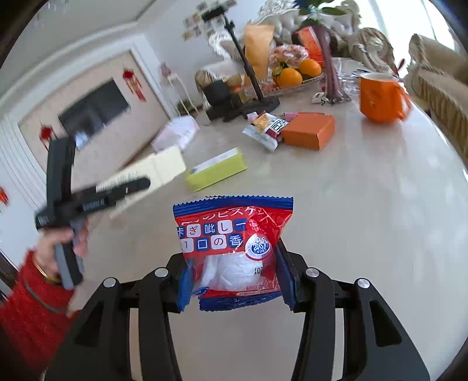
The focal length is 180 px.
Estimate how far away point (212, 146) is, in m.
0.39
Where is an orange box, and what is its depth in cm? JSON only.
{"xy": [309, 133], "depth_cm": 23.8}
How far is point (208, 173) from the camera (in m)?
0.28
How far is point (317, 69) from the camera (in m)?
0.41
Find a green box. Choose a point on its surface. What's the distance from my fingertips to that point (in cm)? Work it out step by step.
Where the fingertips would meet: pixel (238, 242), depth ≈ 12.9 cm
Green box: pixel (216, 170), depth ≈ 27.4 cm
Ahead = object depth − fingertip depth = 27.4 − 12.9 = 14.5 cm
Right of the fingertips ≈ -3.2 cm
Down from the fingertips ≈ -7.1 cm
Distance = √(ahead² + right² + down²) = √(14.5² + (-3.2)² + (-7.1)²) = 16.5 cm
